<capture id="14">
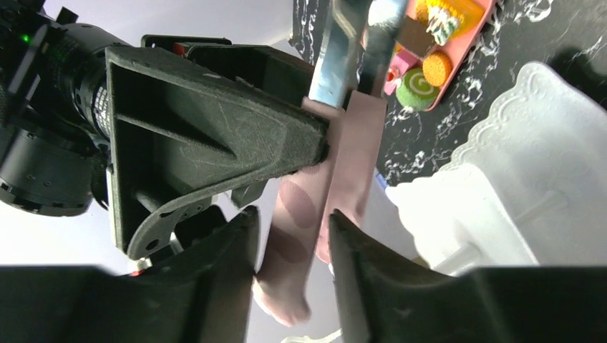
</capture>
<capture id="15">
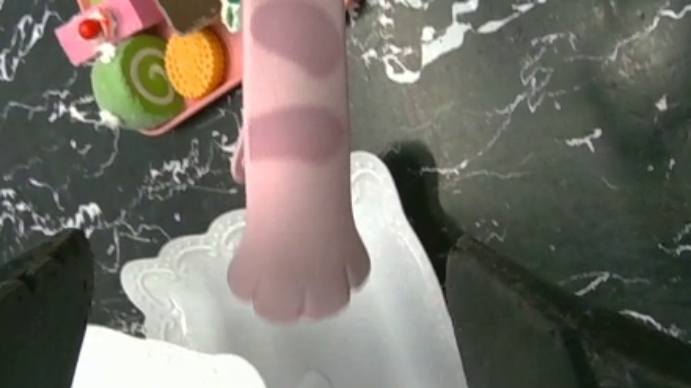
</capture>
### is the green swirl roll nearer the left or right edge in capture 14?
right

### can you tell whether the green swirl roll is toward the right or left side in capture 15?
left

